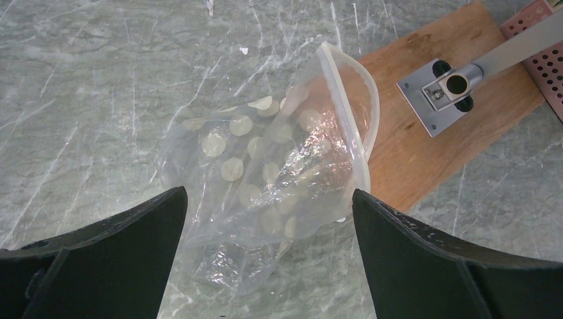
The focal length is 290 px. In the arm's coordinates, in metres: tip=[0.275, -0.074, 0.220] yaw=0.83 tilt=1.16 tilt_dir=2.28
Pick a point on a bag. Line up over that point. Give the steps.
Bag: pixel (266, 159)
Spot straight below the gripper: (228, 218)
Gap right in the picture ~ 0.044 m
Gap up in the picture ~ 0.075 m
Picture right, in the arm's axes = (cos(yaw), sin(yaw)) = (cos(0.83), sin(0.83)) = (0.675, 0.738)
Picture up, in the arm's axes = (-sin(yaw), cos(yaw)) = (-0.738, 0.675)
Move = gap right * picture right + gap up * picture up = 0.044 * (0.675, 0.738) + 0.075 * (-0.738, 0.675) = (-0.026, 0.083) m
Goal = tip + move = (0.275, -0.074) + (-0.026, 0.083) = (0.249, 0.009) m
Distance to move = sqrt((-0.026)**2 + 0.083**2) = 0.087 m
Lined up before the move (within 0.02 m)? 0.087 >= 0.02, so no
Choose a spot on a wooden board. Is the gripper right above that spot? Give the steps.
Wooden board: pixel (415, 161)
Spot straight below the gripper: (228, 218)
Gap right in the picture ~ 0.260 m
Gap up in the picture ~ 0.087 m
Picture right, in the arm's axes = (cos(yaw), sin(yaw)) = (cos(0.83), sin(0.83)) = (0.675, 0.738)
Picture up, in the arm's axes = (-sin(yaw), cos(yaw)) = (-0.738, 0.675)
Move = gap right * picture right + gap up * picture up = 0.260 * (0.675, 0.738) + 0.087 * (-0.738, 0.675) = (0.111, 0.251) m
Goal = tip + move = (0.275, -0.074) + (0.111, 0.251) = (0.386, 0.177) m
Distance to move = sqrt(0.111**2 + 0.251**2) = 0.274 m
Lined up (within 0.02 m)? 0.274 >= 0.02, so no
